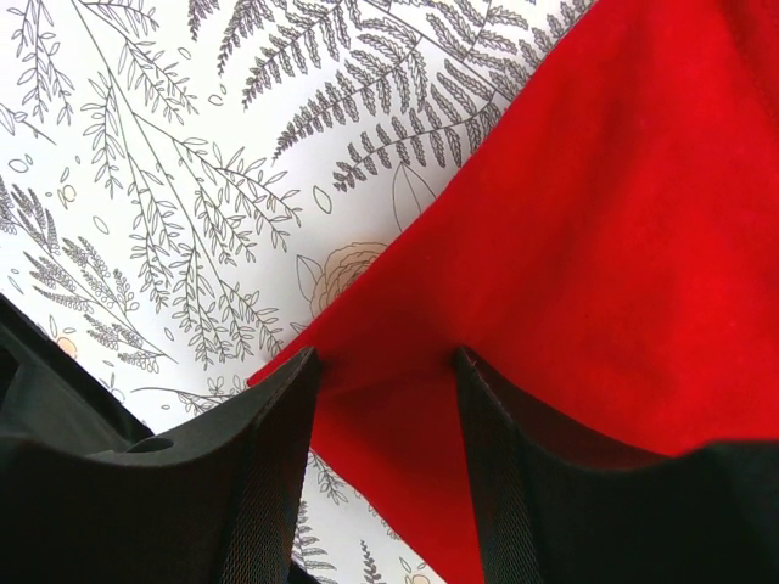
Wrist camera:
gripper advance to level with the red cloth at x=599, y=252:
2.1 cm
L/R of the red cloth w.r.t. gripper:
Right
